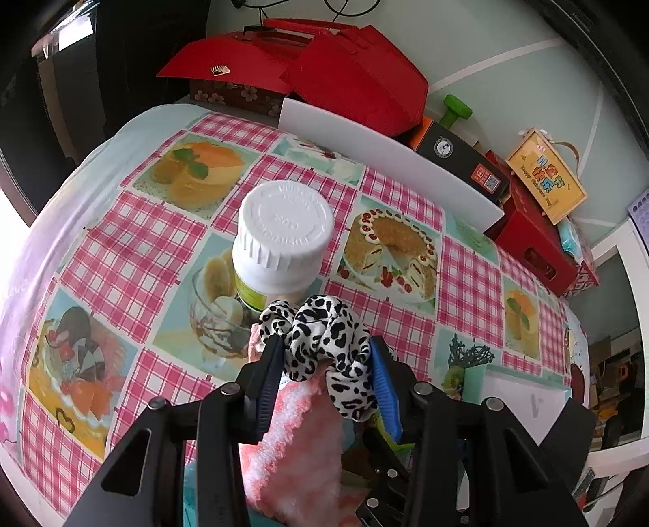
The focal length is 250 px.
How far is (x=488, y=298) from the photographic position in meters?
0.278

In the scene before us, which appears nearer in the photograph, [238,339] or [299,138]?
[238,339]

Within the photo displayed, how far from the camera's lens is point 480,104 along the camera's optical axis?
0.405 m

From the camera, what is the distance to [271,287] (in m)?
0.142

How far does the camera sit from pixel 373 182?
297mm

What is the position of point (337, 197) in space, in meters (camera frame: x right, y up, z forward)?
(0.016, 0.091, 0.269)

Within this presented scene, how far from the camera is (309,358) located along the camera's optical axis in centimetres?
10.9

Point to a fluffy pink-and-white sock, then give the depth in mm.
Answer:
(291, 438), 105 mm

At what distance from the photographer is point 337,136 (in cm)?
33.0

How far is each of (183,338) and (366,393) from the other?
0.479ft

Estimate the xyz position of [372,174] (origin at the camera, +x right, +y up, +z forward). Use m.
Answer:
(0.065, 0.138, 0.305)

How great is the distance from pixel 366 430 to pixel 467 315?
183 millimetres

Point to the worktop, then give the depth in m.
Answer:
[121, 251], 0.174 m

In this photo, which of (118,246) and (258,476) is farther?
(118,246)

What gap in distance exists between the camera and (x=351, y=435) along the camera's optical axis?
15.1 cm

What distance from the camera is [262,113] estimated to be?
1.446 ft

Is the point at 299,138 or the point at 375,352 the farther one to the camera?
the point at 299,138

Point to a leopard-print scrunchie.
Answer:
(324,344)

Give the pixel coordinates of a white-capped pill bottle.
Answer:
(279, 243)

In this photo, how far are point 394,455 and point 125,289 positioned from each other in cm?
24.8

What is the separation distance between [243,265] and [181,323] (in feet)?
0.292
